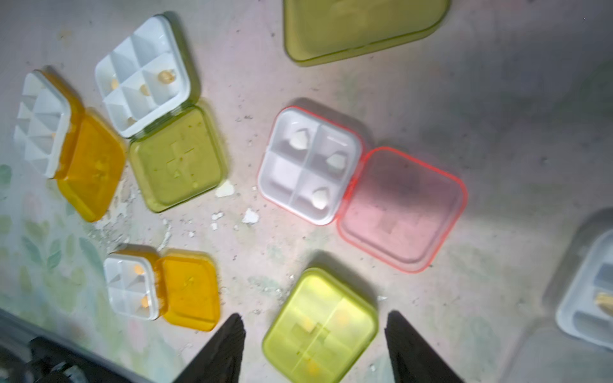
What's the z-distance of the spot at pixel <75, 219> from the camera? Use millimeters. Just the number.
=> 266
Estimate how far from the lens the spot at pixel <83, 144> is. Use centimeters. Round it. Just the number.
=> 24
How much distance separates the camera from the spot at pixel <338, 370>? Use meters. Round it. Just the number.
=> 0.17
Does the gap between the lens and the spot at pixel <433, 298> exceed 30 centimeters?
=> No
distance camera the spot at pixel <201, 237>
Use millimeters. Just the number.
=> 214
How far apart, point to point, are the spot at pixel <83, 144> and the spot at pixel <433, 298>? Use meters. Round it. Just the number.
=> 0.37
